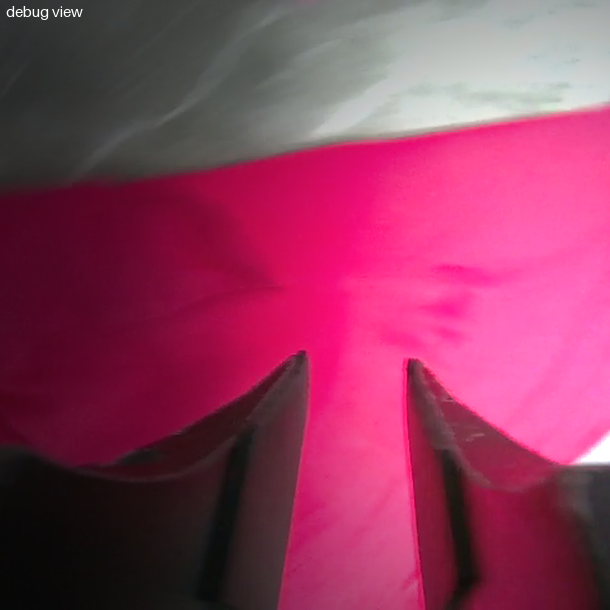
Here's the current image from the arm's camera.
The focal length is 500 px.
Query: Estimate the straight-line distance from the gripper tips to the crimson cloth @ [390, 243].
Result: 11 cm
